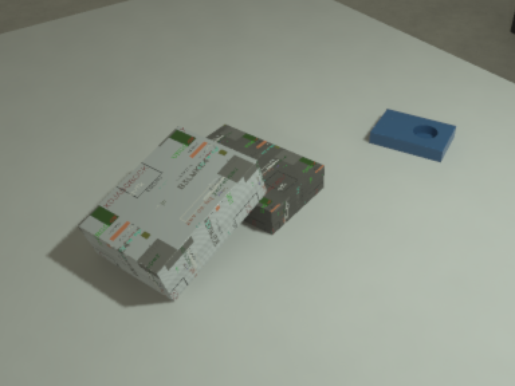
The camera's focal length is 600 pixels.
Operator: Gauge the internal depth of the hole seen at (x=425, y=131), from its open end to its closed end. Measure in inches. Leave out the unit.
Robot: 0.4
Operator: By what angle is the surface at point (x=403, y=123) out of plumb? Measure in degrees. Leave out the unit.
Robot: 90
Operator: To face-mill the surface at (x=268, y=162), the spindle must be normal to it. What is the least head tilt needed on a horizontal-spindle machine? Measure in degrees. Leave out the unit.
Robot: 90
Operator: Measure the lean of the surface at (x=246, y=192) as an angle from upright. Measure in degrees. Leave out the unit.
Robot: 0
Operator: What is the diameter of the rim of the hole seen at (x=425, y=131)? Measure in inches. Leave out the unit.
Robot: 1.0
